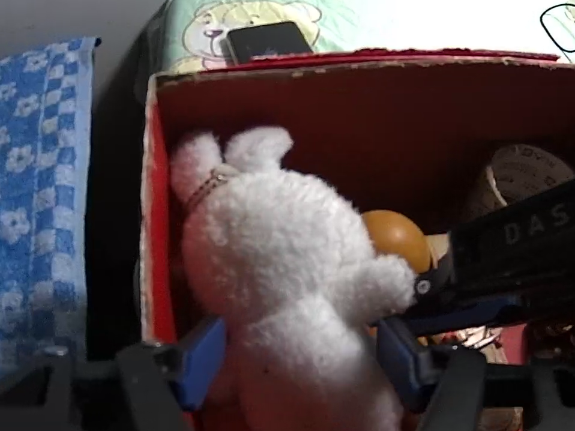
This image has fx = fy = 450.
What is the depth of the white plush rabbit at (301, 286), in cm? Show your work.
Physical span ~ 7.9 cm
Edge pixels: (200, 303), (410, 269)
Apparent span = sqrt((410 - 200)**2 + (303 - 269)**2) = 213 px
Depth = focal length * physical span / apparent span = 450 * 7.9 / 213 = 16.7 cm
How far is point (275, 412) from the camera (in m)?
0.147
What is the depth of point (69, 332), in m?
0.270
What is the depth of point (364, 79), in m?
0.221
